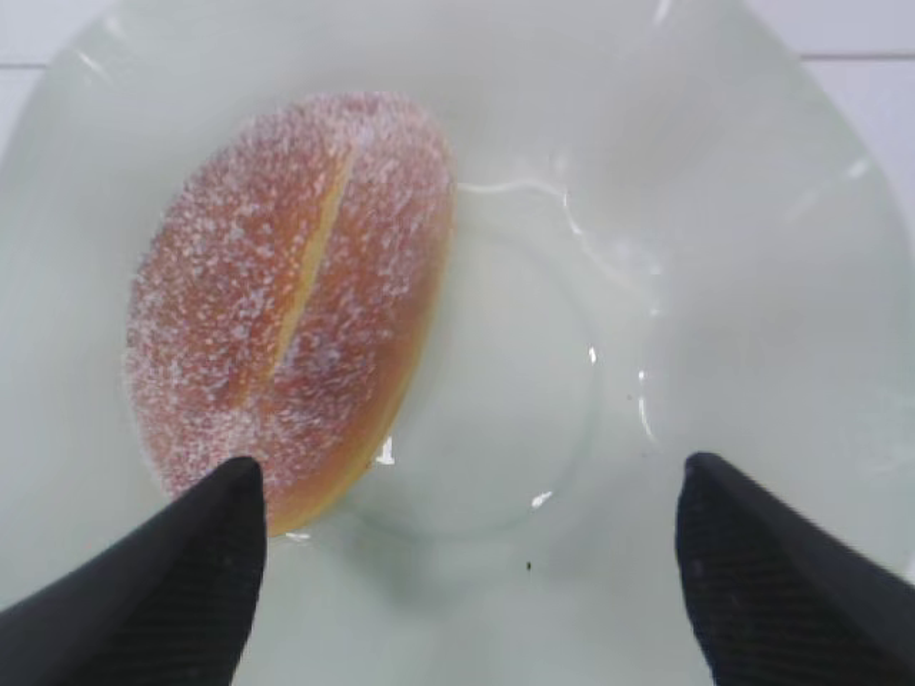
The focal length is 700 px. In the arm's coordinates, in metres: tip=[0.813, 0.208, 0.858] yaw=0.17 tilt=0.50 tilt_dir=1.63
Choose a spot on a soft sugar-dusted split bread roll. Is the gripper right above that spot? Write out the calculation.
Soft sugar-dusted split bread roll: pixel (293, 306)
Going straight down, the gripper lands at: (449, 467)
Error right in the image ≈ -0.036 m
Error up in the image ≈ 0.038 m
Image right, in the arm's axes = (cos(yaw), sin(yaw)) = (cos(0.17), sin(0.17)) = (0.986, 0.169)
Image up, in the arm's axes = (-sin(yaw), cos(yaw)) = (-0.169, 0.986)
Move = error right × image right + error up × image up = -0.036 × (0.986, 0.169) + 0.038 × (-0.169, 0.986) = (-0.042, 0.031) m
New position = tip + move = (0.813, 0.208) + (-0.042, 0.031) = (0.771, 0.239) m
Distance to move = √((-0.042)² + 0.031²) = 0.052 m
Lined up (within 0.02 m)? 0.052 ≥ 0.02, so no
